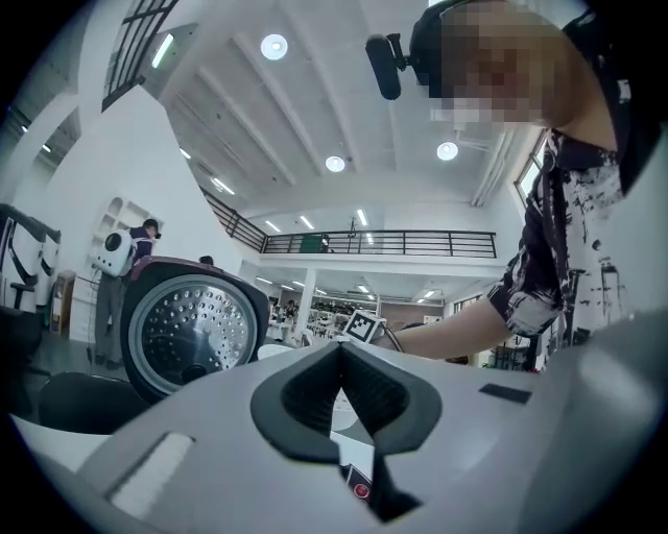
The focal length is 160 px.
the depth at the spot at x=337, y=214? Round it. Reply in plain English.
Somewhere near 6.7 meters.
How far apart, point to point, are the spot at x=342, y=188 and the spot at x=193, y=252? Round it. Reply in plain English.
Somewhere around 5.2 meters.
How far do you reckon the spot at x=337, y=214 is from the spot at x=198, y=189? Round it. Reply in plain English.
About 5.2 meters apart.
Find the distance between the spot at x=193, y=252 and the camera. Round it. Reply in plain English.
The spot at x=193, y=252 sits about 2.4 meters away.
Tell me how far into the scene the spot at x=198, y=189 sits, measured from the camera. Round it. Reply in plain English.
Approximately 2.3 meters.
